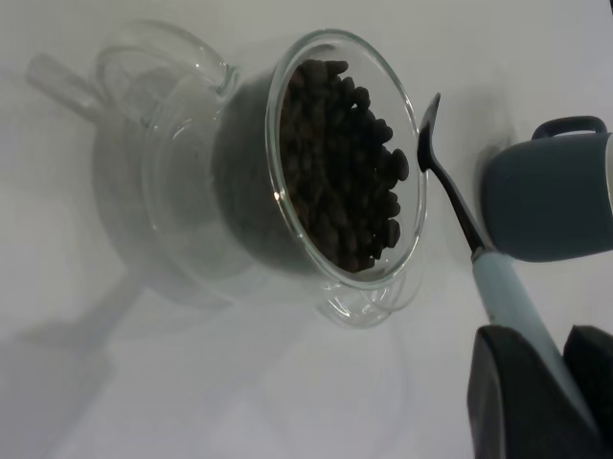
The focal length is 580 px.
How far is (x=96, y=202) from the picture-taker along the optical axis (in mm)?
221

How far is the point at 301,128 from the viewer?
19.4cm

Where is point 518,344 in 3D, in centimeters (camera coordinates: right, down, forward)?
(4.0, 2.1, 11.4)

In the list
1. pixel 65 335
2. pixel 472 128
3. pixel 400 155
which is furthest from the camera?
pixel 472 128

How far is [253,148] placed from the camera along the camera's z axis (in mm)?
184

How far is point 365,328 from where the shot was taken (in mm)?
334

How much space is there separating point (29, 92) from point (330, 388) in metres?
0.197

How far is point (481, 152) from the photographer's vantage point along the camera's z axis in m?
0.474

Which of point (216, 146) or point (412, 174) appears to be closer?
point (216, 146)

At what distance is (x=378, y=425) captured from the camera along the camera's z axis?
33.4 centimetres

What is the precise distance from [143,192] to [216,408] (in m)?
0.097

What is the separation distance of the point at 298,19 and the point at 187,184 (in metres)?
0.128

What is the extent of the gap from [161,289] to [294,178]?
0.087 meters

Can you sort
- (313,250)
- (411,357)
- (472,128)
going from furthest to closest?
(472,128)
(411,357)
(313,250)

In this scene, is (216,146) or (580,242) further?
(580,242)

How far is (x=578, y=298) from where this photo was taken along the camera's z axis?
60.0 cm

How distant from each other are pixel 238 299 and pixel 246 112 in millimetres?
103

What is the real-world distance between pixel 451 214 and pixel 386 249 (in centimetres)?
22.0

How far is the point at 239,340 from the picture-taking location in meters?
0.265

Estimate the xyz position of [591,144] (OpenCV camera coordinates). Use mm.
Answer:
(194, -64, 412)

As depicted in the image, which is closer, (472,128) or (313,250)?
(313,250)

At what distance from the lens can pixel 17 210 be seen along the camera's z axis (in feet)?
0.658

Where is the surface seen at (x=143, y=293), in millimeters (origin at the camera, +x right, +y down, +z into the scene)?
(-67, 22, 232)
